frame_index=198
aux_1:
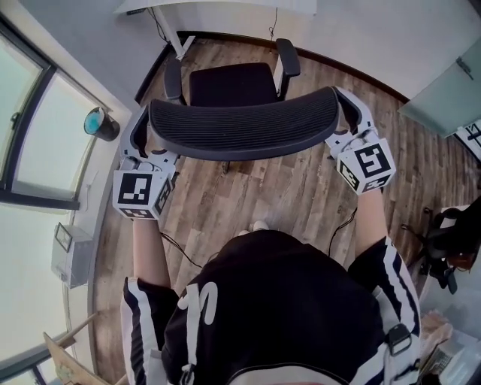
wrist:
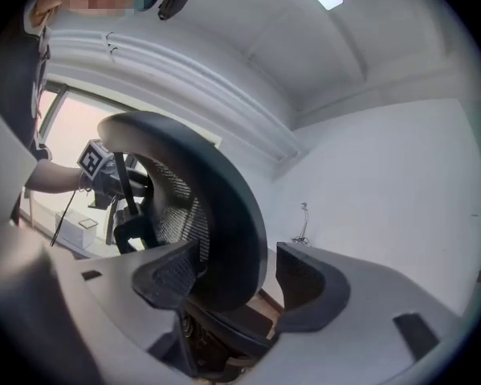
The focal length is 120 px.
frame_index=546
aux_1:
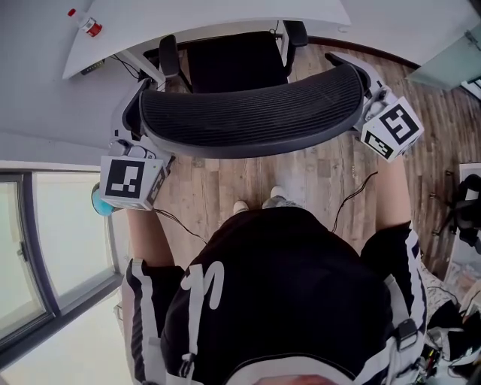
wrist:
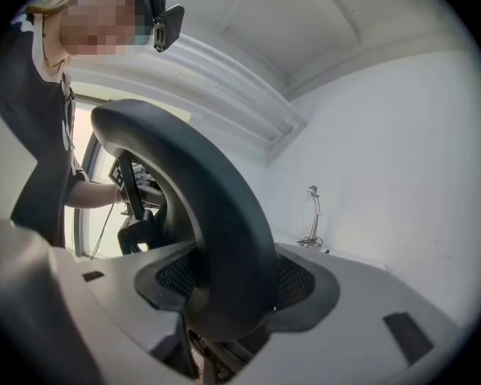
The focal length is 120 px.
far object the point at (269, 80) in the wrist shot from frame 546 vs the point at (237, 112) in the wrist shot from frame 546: the point at (269, 80) in the wrist shot from frame 546
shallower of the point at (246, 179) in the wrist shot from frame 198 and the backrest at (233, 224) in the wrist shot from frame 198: the backrest at (233, 224) in the wrist shot from frame 198
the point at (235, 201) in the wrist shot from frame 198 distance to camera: 0.07 meters
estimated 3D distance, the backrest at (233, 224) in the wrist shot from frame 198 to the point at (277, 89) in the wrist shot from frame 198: 2.45 meters
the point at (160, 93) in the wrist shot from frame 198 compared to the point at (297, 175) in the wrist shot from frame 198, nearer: the point at (160, 93) in the wrist shot from frame 198
